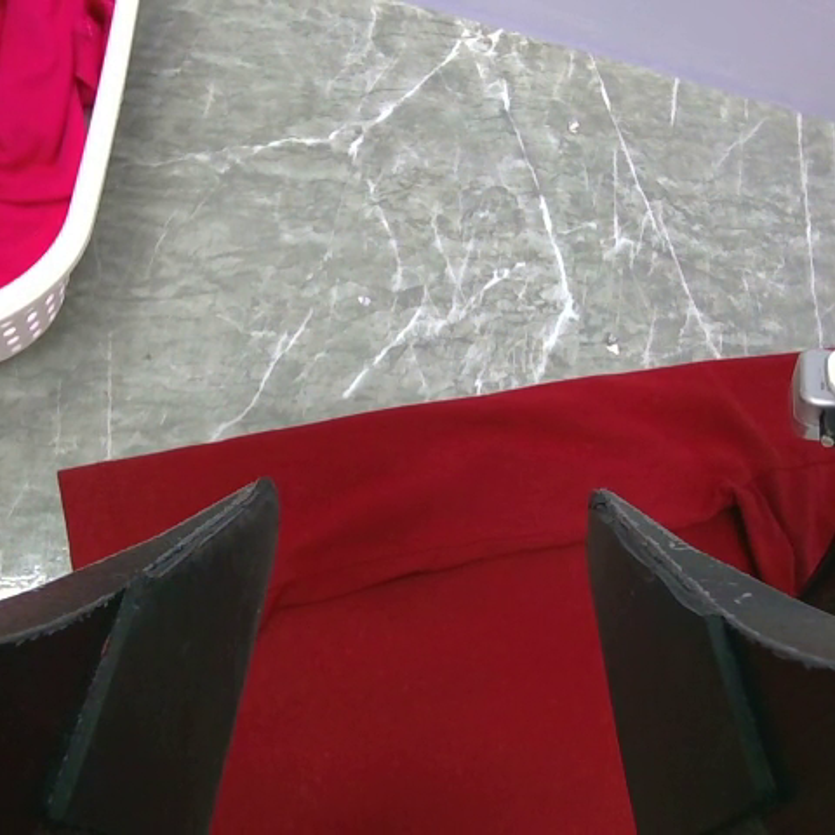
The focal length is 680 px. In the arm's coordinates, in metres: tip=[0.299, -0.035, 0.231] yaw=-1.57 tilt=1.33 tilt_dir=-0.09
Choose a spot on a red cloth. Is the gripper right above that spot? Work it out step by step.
Red cloth: pixel (427, 694)
Going straight down, the gripper lands at: (291, 628)
Error right in the image ≈ 0.072 m
Error up in the image ≈ -0.029 m
Image right, in the arm's axes = (cos(yaw), sin(yaw)) = (cos(-1.57), sin(-1.57)) = (0.001, -1.000)
Image up, in the arm's axes = (-sin(yaw), cos(yaw)) = (1.000, 0.001)
Move = error right * image right + error up * image up = 0.072 * (0.001, -1.000) + (-0.029) * (1.000, 0.001) = (-0.029, -0.072) m
New position = tip + move = (0.299, -0.035) + (-0.029, -0.072) = (0.270, -0.107) m
Distance to move = sqrt((-0.029)^2 + (-0.072)^2) = 0.078 m
Lined up (within 0.02 m)? 0.078 >= 0.02, so no
